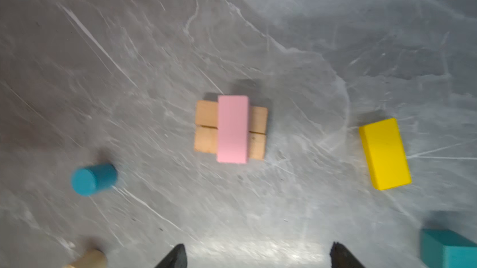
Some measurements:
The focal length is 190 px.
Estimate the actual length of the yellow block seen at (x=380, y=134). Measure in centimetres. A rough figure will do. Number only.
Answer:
6
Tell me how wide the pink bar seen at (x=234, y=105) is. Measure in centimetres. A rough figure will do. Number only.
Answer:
3
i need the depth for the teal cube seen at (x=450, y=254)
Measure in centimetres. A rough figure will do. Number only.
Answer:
16
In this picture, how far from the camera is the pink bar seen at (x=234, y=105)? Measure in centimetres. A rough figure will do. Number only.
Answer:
18
